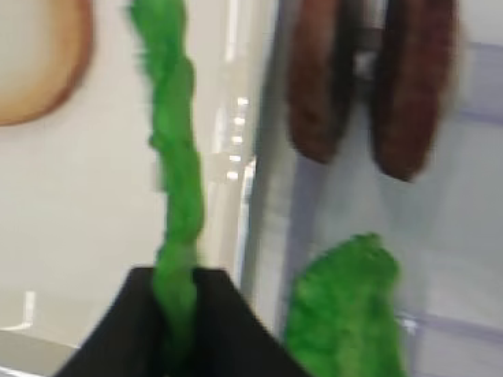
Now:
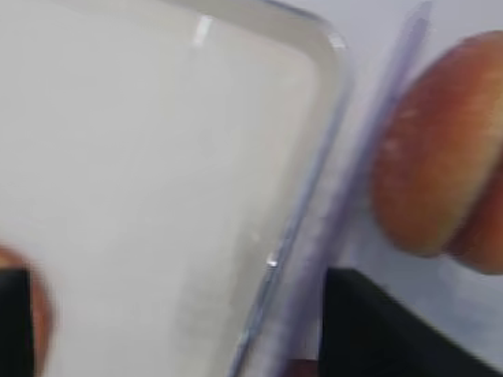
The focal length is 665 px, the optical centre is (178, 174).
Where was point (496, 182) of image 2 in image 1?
out of view
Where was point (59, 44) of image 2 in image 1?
out of view
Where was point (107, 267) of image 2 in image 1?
out of view
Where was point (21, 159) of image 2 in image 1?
out of view
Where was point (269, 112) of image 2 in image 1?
out of view
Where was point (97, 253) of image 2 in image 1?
out of view
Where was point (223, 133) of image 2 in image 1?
out of view
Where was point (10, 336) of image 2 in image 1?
on the gripper
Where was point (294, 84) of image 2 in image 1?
out of view
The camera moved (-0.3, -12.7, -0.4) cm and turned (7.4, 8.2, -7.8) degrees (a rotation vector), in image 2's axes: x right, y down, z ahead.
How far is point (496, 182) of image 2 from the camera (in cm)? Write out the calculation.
In image 1: out of view, so can't triangulate
Depth ≈ 23.6 cm
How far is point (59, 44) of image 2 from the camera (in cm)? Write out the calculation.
In image 1: out of view, so can't triangulate
Depth ≈ 32.9 cm
